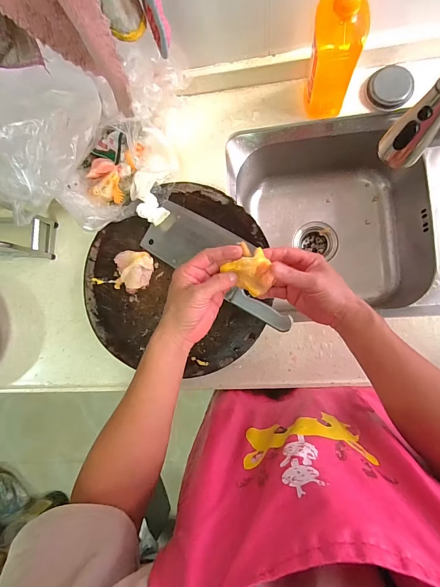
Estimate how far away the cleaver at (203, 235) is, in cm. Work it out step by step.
Edges: (146, 232), (291, 320)
True size ~ 30.9 cm
Apparent size = sqrt((291 - 146)**2 + (320 - 232)**2) = 170 px
Focal length ~ 310 px
Depth = focal length * true size / apparent size = 310 * 30.9 / 170 = 56.3 cm
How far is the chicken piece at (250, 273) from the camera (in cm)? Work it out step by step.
Edges: (222, 265), (262, 297)
True size ~ 6.6 cm
Apparent size = sqrt((262 - 222)**2 + (297 - 265)**2) = 51 px
Depth = focal length * true size / apparent size = 310 * 6.6 / 51 = 40.1 cm
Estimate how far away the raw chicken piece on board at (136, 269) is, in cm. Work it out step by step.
Edges: (132, 251), (132, 294)
True size ~ 8.2 cm
Apparent size = 294 - 251 = 43 px
Depth = focal length * true size / apparent size = 310 * 8.2 / 43 = 59.1 cm
